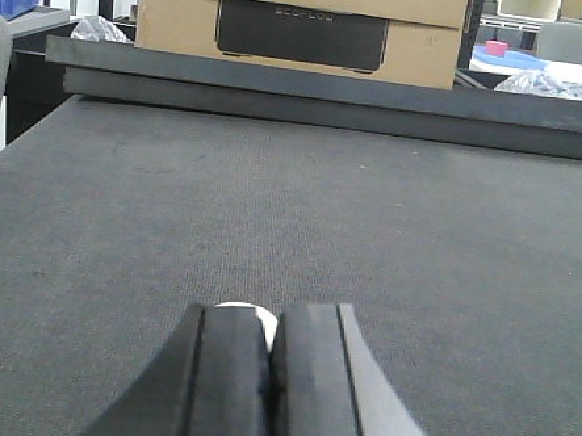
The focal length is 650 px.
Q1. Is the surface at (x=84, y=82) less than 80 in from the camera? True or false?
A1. True

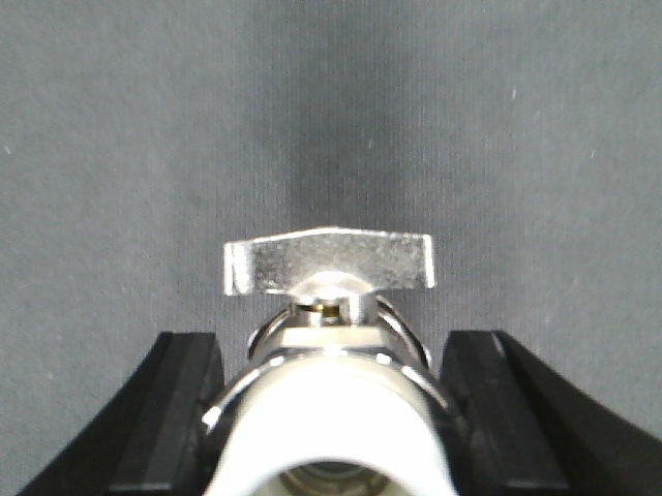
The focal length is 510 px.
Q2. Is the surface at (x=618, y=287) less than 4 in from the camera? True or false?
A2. False

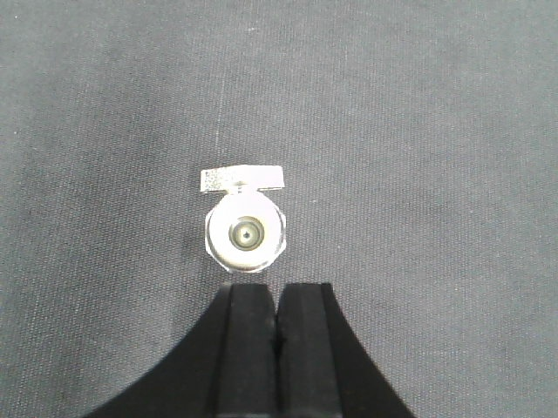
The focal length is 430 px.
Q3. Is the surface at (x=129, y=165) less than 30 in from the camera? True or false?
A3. True

